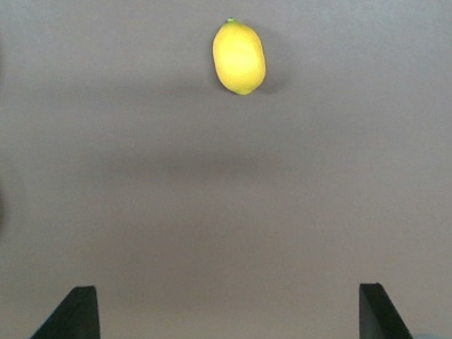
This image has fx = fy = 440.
jaw tip to the lemon at [239, 58] distance - 37.3 cm
